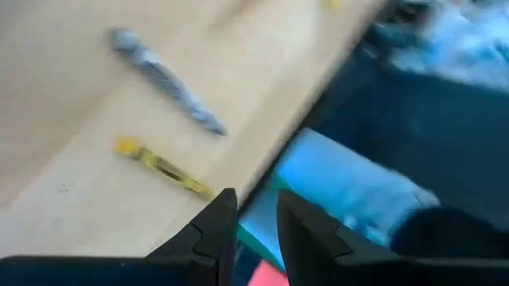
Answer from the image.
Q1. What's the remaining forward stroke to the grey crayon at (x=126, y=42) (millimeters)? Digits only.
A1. 46

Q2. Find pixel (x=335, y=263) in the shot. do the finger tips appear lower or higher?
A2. higher

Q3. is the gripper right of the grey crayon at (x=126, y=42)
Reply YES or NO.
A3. YES

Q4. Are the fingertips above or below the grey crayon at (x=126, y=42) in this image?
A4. below

